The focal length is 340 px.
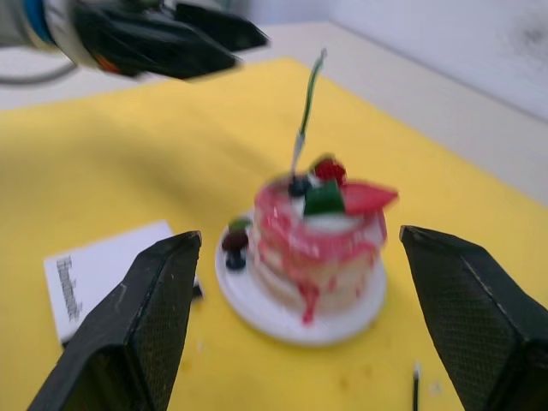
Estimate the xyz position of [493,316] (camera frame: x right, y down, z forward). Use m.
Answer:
(0.041, 0.021, 0.062)

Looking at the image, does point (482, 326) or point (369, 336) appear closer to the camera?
point (482, 326)

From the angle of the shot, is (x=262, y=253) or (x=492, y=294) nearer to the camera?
(x=492, y=294)

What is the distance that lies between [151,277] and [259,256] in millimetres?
145

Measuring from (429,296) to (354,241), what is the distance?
0.344 ft

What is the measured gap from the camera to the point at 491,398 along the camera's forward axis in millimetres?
64

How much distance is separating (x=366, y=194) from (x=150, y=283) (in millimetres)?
153

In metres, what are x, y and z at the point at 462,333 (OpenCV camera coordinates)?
(0.040, 0.028, 0.071)

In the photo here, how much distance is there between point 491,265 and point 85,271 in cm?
23.2

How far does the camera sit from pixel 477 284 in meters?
0.067

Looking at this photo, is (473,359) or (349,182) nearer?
(473,359)

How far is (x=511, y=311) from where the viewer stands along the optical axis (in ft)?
0.198

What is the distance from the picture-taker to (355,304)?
0.719ft

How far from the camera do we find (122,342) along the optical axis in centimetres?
5.7

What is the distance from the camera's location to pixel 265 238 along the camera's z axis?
0.202 m

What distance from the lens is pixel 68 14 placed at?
0.201m

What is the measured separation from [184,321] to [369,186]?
0.150 m

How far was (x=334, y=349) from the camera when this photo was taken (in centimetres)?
20.9

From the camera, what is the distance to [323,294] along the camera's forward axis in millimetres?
204

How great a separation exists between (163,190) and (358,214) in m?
0.182

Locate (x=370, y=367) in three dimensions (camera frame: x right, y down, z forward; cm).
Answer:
(5.9, 10.1, 20.4)
